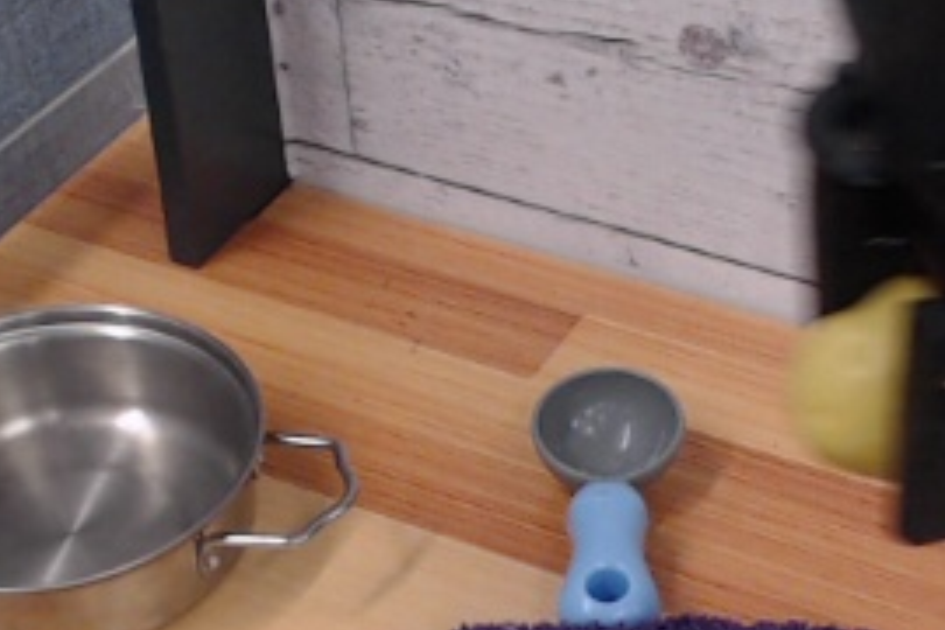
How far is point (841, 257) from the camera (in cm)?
37.4
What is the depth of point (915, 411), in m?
0.34
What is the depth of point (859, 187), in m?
0.36
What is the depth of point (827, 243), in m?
0.37
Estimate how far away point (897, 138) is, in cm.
32.7
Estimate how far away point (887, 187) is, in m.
0.36
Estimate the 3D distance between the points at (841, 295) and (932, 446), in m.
0.05
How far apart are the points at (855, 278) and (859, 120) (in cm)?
3.0
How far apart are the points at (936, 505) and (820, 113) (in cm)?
7.1
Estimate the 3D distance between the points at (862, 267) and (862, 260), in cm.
0.2
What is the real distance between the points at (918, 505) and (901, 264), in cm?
5.2
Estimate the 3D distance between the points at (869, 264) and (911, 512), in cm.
4.9
